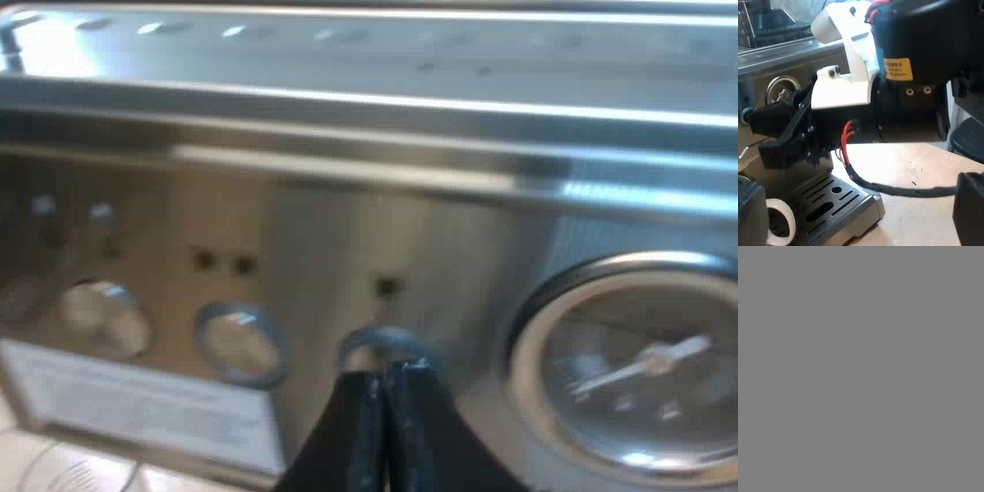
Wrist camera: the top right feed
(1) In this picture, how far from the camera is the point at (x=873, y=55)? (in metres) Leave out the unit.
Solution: 0.25
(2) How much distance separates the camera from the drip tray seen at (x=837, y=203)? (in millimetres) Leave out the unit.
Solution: 513
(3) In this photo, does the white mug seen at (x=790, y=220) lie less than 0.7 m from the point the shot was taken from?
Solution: Yes
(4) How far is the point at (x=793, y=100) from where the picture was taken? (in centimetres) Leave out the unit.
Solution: 28
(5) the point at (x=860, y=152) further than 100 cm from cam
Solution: No
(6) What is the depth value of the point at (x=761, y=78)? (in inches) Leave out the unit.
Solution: 12
